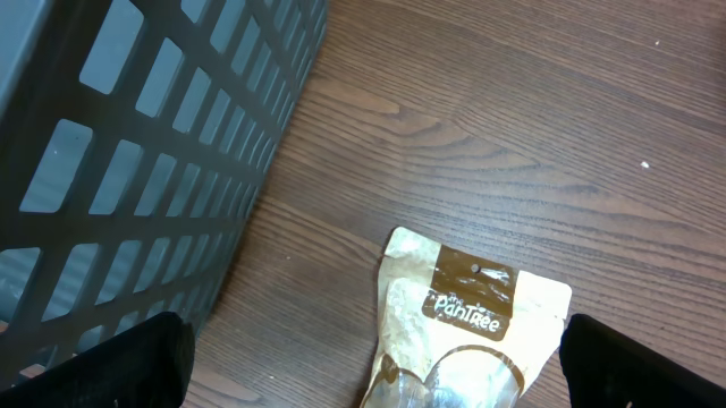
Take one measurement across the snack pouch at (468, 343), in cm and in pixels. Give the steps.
Actual span ≈ 14.2 cm
Opposite edges: (378, 316), (542, 366)
Span in pixels = sqrt((542 - 378)^2 + (366 - 316)^2) = 171 px
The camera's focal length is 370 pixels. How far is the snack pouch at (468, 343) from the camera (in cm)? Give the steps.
Depth = focal length * actual span / span in pixels = 370 * 14.2 / 171 = 30.7 cm
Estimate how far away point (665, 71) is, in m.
0.329
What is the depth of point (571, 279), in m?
0.318
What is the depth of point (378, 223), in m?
0.328
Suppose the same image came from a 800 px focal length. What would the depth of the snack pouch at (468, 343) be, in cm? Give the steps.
Depth = focal length * actual span / span in pixels = 800 * 14.2 / 171 = 66.4 cm
